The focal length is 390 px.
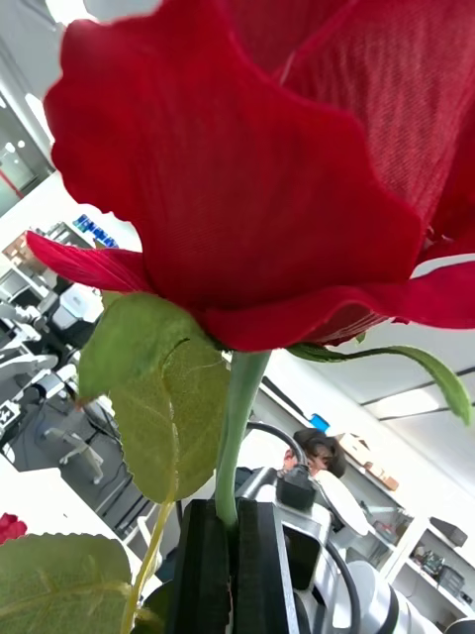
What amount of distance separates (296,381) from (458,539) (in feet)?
8.928

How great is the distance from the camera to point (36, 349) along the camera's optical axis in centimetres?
209.8

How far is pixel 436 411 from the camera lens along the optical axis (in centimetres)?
450.6

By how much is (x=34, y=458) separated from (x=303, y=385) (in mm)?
3548

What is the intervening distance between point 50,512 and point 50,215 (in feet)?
20.657

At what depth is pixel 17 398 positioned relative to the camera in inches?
71.58

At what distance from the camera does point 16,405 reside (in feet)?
5.811

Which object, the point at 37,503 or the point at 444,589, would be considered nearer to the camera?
the point at 37,503

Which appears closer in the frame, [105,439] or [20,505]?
[20,505]

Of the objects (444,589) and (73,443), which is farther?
(444,589)

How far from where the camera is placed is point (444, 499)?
4.844 metres

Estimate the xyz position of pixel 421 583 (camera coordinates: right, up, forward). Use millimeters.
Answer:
(2245, -3229, 4638)

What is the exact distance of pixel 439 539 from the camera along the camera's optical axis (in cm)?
477.1

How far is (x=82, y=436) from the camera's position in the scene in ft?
12.720

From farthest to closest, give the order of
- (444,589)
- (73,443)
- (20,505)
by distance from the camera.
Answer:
(444,589), (73,443), (20,505)

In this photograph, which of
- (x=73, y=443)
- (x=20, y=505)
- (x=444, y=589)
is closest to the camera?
(x=20, y=505)

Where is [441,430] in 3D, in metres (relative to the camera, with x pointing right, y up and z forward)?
(2.472, -1.357, 4.611)

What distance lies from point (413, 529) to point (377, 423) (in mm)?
1311

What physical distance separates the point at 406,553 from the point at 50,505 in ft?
17.047

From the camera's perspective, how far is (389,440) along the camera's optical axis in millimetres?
5201

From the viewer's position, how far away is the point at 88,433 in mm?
3955

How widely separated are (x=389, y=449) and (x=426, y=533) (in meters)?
1.076

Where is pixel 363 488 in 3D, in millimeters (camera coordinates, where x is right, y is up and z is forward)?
(1620, -2170, 4870)
